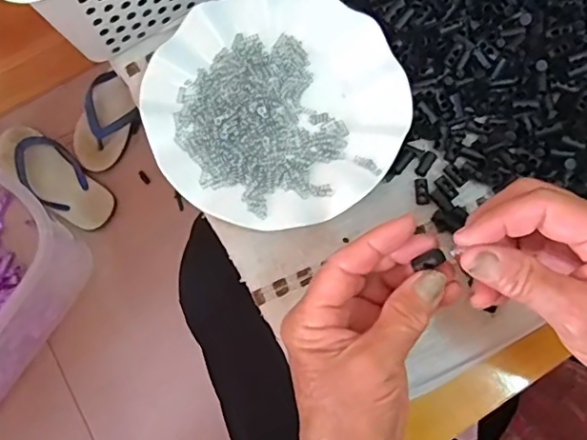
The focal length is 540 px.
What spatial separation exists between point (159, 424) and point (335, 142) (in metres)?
0.65

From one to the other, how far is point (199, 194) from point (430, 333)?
0.604 feet

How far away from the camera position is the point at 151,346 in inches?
34.35

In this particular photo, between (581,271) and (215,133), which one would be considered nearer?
(581,271)

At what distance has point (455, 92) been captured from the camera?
0.39 m

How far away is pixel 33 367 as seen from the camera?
33.20 inches

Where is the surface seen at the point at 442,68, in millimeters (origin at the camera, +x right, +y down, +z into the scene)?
(108, -110, 386)

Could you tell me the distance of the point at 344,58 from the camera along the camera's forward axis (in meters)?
0.40

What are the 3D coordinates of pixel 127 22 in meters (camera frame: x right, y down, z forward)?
(-0.121, -0.144, 0.380)

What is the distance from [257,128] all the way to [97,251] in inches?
22.58

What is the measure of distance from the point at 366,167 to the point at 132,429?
0.67m

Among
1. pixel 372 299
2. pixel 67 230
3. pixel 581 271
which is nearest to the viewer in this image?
pixel 581 271

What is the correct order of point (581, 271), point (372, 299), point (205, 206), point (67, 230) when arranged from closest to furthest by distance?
point (581, 271) < point (372, 299) < point (205, 206) < point (67, 230)

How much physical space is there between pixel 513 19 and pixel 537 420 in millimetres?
316

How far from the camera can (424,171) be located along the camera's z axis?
1.283 feet

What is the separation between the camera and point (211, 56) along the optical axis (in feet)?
1.32

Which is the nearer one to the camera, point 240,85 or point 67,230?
point 240,85

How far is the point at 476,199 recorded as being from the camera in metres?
0.39

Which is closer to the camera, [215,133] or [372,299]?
[372,299]

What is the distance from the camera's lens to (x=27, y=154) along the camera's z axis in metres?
0.87

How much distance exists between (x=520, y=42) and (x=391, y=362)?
10.04 inches

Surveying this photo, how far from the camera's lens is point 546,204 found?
268mm

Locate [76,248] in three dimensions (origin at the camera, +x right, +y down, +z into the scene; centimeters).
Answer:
(-33.7, 4.3, 83.5)
